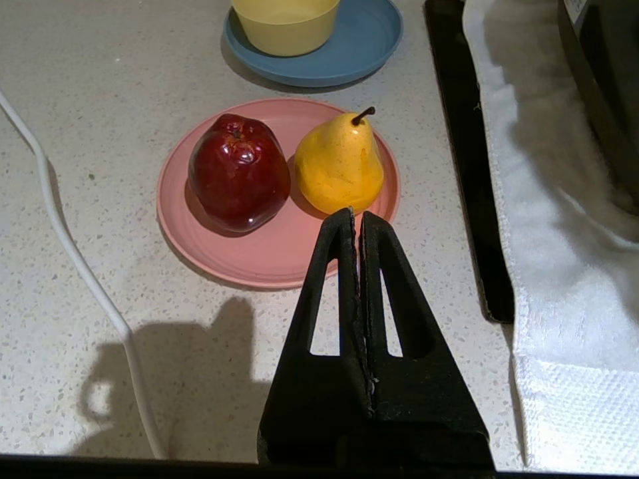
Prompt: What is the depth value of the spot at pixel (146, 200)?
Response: roughly 377 millimetres

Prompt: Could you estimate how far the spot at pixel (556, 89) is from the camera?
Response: roughly 444 millimetres

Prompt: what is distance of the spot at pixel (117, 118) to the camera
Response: roughly 431 millimetres

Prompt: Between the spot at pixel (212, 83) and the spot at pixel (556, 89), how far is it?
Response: roughly 354 millimetres

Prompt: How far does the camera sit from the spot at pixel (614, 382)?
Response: roughly 293 millimetres

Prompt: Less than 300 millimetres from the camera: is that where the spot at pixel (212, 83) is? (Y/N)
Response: N

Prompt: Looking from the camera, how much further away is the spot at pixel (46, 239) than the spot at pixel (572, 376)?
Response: roughly 55 millimetres

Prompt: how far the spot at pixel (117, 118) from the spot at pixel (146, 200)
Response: roughly 115 millimetres

